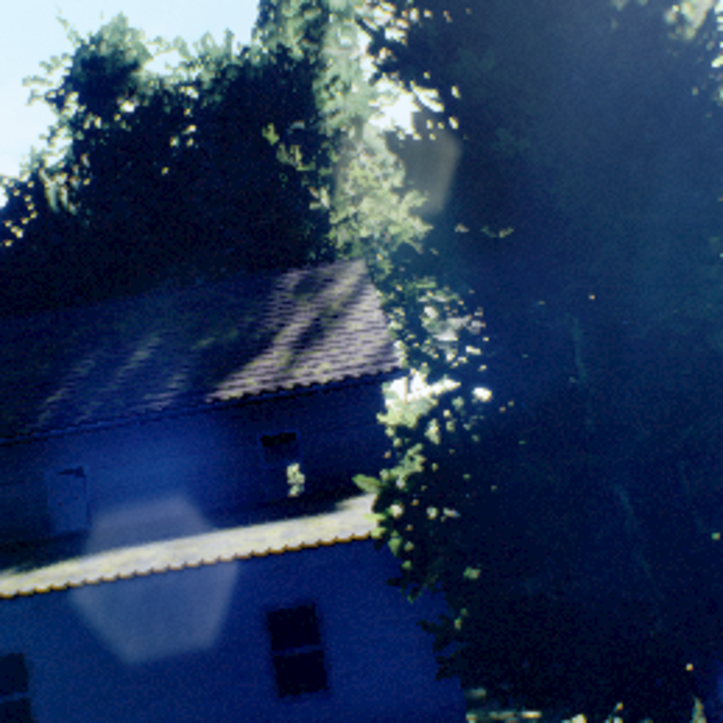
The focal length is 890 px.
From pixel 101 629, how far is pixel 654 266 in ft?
35.3

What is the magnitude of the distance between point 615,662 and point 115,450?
527 inches

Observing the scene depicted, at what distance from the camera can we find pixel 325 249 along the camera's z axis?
120ft

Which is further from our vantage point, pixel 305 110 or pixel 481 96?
pixel 305 110

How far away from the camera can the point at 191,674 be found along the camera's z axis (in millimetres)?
14977

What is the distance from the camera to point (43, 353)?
23826 millimetres

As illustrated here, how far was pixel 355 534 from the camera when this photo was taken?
1544cm

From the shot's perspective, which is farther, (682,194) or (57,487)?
(57,487)

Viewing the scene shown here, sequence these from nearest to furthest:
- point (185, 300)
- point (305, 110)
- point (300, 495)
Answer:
point (300, 495), point (185, 300), point (305, 110)

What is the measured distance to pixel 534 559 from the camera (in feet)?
35.3

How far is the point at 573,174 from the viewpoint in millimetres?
10815

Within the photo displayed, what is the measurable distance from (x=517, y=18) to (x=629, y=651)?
712 cm

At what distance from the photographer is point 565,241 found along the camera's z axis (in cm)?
1083

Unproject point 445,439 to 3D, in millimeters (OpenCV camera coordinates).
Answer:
(862, 833, 9772)

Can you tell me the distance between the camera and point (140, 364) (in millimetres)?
22558

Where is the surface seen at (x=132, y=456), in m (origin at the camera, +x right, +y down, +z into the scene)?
(-5.41, 2.20, 20.54)

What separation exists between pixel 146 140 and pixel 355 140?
8882 millimetres

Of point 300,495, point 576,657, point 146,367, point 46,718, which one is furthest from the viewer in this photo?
point 146,367

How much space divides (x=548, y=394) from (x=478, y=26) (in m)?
4.54

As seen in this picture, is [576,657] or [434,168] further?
[434,168]

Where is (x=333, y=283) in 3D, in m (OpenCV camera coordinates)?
(-0.89, -2.26, 25.46)

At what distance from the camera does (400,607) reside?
1528 cm

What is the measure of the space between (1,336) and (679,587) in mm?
21162
